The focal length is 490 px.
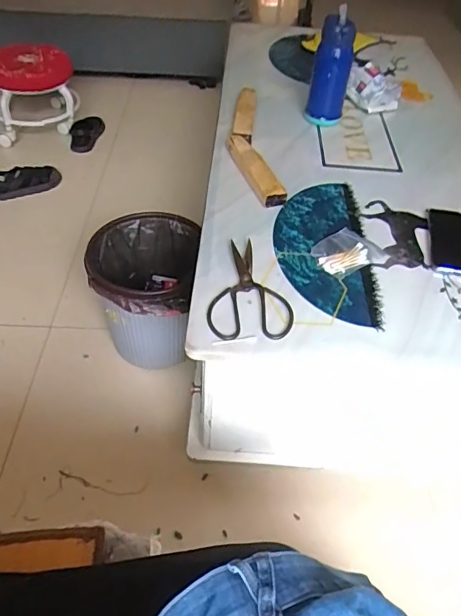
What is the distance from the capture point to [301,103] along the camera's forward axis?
3.654 ft

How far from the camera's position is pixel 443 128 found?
113.9 cm

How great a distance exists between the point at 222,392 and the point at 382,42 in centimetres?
130.7

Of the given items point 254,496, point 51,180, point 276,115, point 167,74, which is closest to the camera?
point 254,496

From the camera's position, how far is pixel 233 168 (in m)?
0.93

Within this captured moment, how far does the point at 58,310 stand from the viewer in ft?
3.87

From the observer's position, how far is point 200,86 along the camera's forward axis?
2.10 metres

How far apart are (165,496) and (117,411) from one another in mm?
214

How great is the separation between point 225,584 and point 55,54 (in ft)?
5.80

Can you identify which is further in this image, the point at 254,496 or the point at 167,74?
the point at 167,74

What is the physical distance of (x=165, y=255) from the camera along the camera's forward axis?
1089 millimetres

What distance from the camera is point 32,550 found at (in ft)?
1.60

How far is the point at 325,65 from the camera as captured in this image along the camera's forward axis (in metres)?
1.02

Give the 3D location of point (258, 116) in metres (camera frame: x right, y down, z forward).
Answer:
(0.063, -0.422, 1.078)

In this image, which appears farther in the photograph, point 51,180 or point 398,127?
point 51,180

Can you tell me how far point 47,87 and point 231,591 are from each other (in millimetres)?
1709

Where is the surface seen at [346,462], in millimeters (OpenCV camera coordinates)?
(198, 263, 836)

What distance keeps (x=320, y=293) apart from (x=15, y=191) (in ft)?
3.80

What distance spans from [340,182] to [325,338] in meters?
0.41

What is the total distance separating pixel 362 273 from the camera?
0.75m

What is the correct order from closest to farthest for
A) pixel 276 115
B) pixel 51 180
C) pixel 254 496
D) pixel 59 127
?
pixel 254 496 < pixel 276 115 < pixel 51 180 < pixel 59 127

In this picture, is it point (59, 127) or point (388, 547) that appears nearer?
point (388, 547)

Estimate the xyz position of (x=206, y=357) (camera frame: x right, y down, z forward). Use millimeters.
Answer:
(-31, 65, 642)
